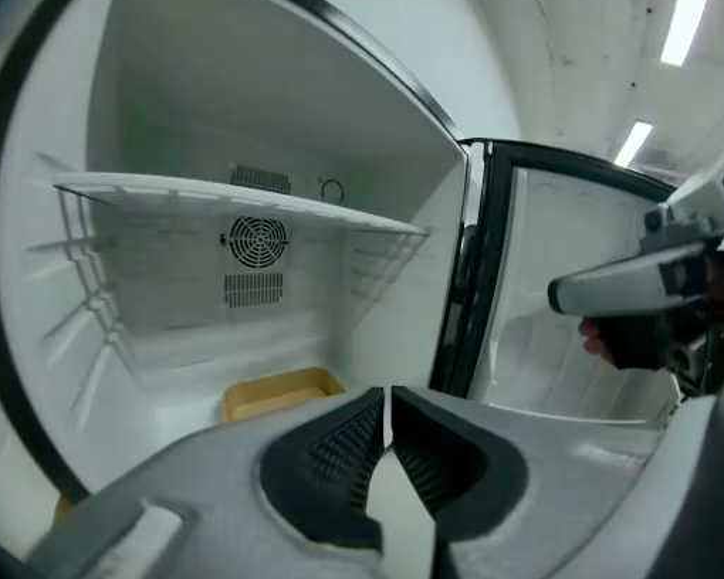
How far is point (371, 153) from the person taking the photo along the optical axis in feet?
0.94

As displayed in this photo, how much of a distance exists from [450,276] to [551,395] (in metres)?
0.25

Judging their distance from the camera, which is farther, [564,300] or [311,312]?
[311,312]

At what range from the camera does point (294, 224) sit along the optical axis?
319 millimetres

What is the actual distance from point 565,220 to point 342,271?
0.38 meters

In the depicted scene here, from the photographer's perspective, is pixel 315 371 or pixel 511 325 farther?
pixel 315 371

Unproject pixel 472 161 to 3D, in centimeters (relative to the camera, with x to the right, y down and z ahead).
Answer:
(14.9, -18.2, 24.6)

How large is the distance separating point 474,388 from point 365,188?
376mm

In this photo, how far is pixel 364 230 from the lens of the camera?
1.245 feet

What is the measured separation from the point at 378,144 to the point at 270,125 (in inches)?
5.48

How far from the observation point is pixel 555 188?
0.624ft

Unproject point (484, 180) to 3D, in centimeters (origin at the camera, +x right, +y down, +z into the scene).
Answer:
(15.5, -14.2, 22.9)

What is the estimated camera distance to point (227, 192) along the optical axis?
0.408 feet

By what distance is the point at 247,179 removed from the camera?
266mm

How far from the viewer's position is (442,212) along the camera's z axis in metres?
0.28

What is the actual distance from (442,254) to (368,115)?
0.653ft

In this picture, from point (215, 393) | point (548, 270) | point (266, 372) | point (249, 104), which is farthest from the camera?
point (266, 372)

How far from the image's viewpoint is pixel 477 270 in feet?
0.82

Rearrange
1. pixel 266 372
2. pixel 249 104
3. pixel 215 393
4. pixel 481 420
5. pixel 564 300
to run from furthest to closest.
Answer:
pixel 266 372 → pixel 215 393 → pixel 249 104 → pixel 564 300 → pixel 481 420

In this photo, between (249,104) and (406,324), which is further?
(406,324)

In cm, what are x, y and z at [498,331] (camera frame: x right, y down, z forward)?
(17.9, 5.7, 24.5)

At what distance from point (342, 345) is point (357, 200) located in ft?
0.97

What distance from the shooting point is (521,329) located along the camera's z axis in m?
0.24
